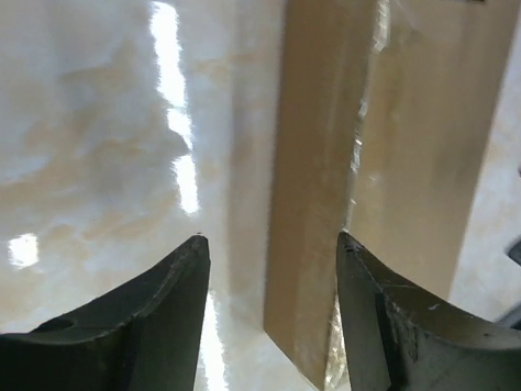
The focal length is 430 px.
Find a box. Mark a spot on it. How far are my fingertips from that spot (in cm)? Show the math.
Where the fingertips would meet: pixel (271, 246), depth ≈ 14.9 cm
Box: pixel (392, 63), depth ≈ 15.1 cm
Ahead = object depth − fingertip depth = 15.1 − 14.9 = 0.2 cm
Right of the fingertips ≈ 4.3 cm
Down from the fingertips ≈ -6.4 cm
Total distance = √(ahead² + right² + down²) = √(0.2² + 4.3² + (-6.4)²) = 7.7 cm
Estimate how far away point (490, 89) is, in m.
0.19
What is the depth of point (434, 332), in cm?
6.7
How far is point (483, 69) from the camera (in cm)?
18.4
